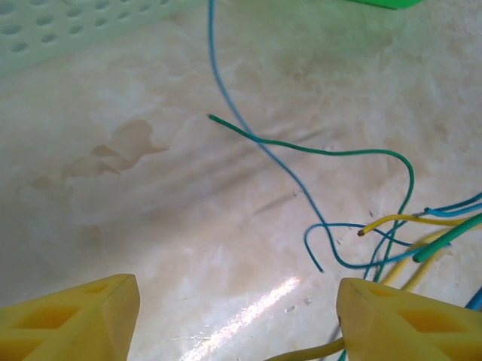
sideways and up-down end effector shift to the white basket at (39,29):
Left 98 mm and up 77 mm.
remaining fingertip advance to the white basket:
93 mm.
